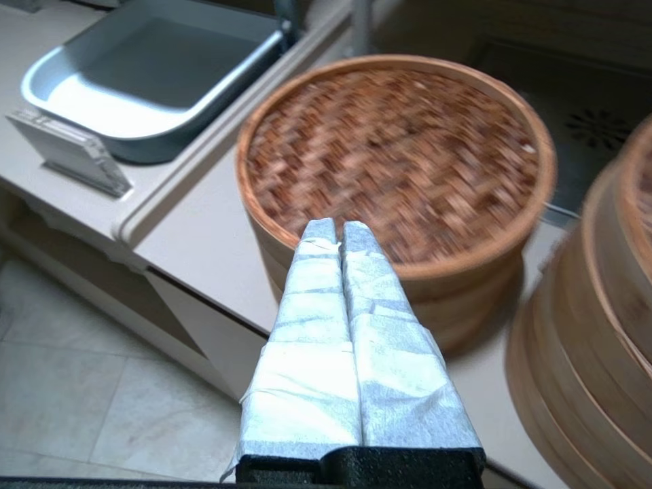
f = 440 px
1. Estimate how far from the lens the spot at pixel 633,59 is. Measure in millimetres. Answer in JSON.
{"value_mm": 651}
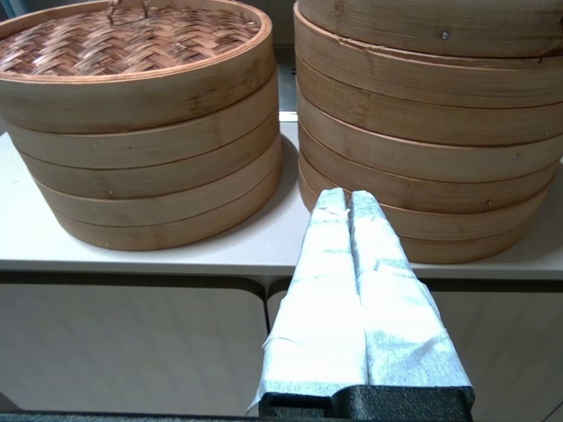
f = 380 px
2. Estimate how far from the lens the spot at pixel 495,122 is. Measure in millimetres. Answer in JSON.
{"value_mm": 267}
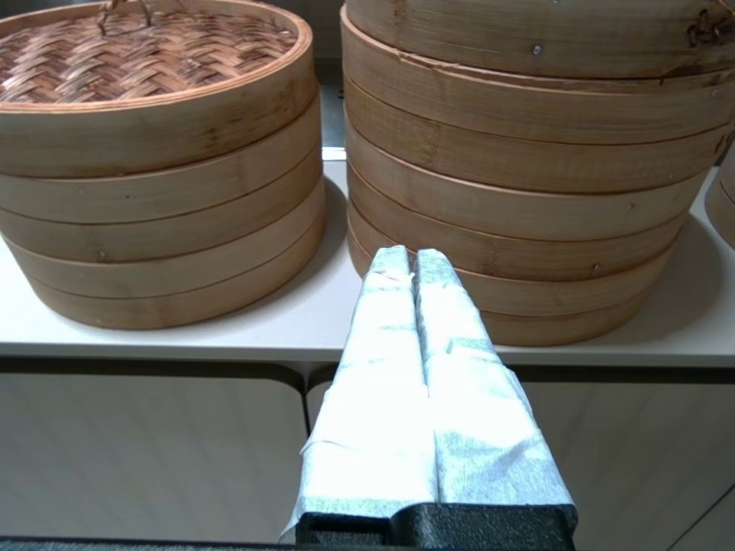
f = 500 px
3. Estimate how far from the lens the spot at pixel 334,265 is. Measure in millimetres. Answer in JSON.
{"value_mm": 438}
